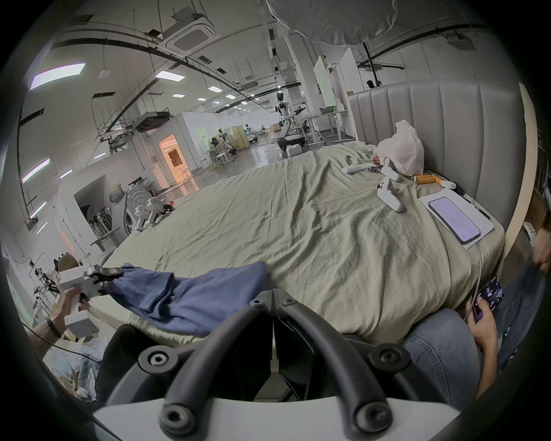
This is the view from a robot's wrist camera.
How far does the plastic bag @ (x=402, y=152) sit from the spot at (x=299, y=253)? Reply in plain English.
The distance separating the spot at (x=299, y=253) and the plastic bag @ (x=402, y=152) is roughly 489 mm.
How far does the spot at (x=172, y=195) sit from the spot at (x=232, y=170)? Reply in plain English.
The distance separating the spot at (x=232, y=170) and the spot at (x=172, y=195) is roughly 2481 mm.
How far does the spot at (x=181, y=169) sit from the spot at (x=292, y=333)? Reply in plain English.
The distance separating the spot at (x=292, y=333) and the spot at (x=181, y=169) is roughly 7981 mm.
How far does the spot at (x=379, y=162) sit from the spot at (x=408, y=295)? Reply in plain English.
The distance separating the spot at (x=408, y=295) and the spot at (x=379, y=162) is roughly 608 mm.
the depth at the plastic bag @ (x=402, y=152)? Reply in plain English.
From the lens, the plastic bag @ (x=402, y=152) is about 411 mm away.
